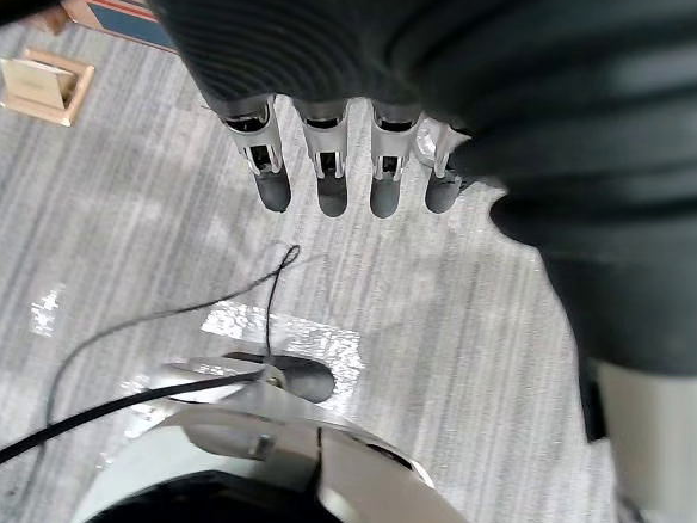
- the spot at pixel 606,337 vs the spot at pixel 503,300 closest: The spot at pixel 606,337.
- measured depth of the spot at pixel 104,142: 559 millimeters.
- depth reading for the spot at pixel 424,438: 572 millimeters.
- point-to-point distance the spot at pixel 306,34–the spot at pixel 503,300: 632 millimeters.
